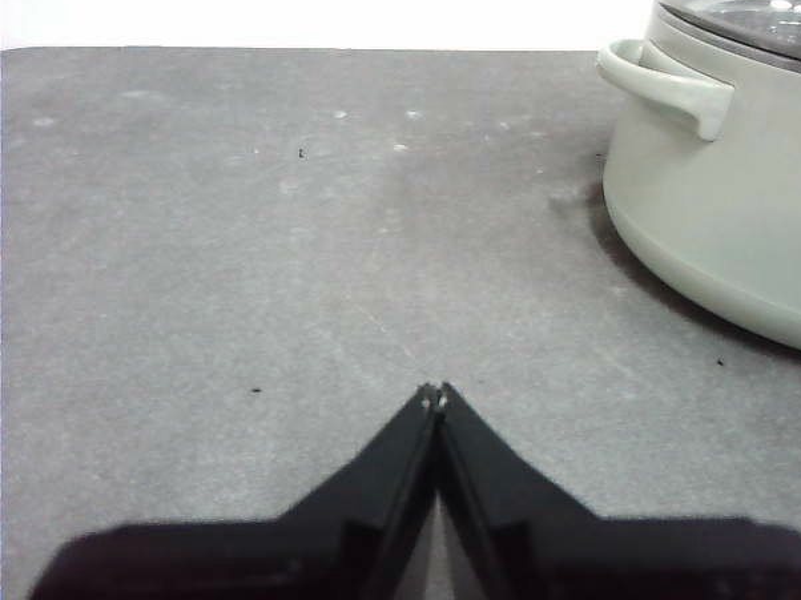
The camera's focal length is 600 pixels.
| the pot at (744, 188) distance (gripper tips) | 19.4 centimeters |
